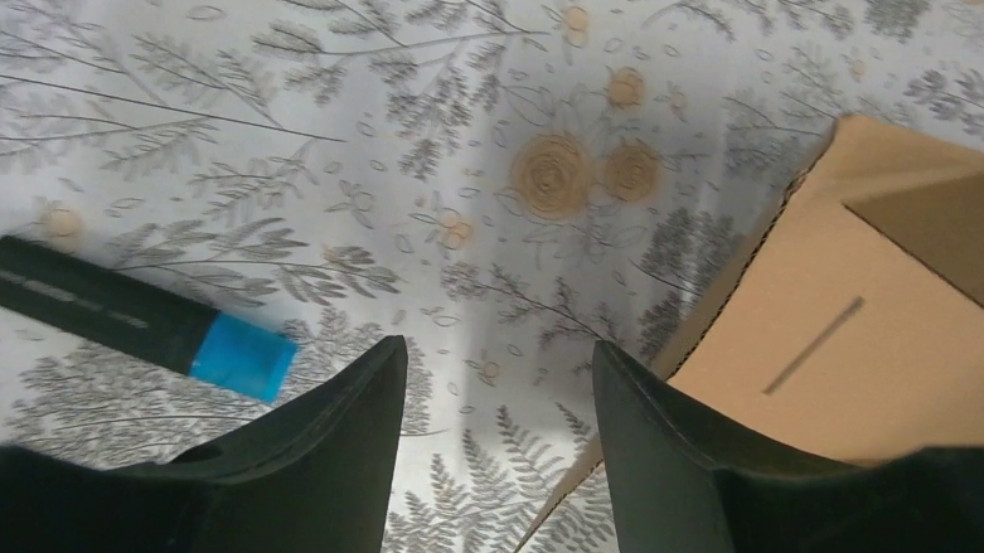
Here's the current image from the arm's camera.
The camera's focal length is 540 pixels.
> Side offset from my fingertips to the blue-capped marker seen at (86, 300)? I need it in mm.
left by 146
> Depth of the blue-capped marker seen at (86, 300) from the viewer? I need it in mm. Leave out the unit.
186
